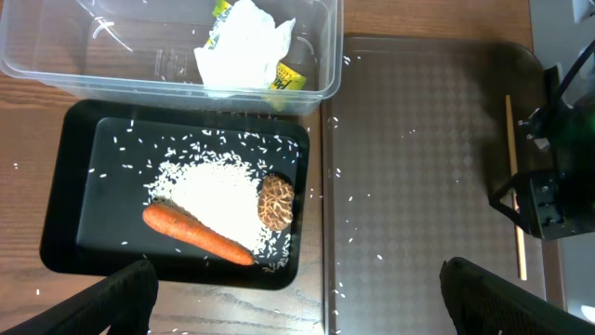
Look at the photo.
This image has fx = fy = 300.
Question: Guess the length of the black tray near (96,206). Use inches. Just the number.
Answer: 11.0

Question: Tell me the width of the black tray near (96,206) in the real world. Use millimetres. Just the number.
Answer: 199

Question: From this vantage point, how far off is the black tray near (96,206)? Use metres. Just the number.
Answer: 0.355

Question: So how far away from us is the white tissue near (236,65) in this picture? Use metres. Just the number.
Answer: 0.342

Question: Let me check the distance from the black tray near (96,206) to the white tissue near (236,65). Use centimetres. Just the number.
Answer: 23.4

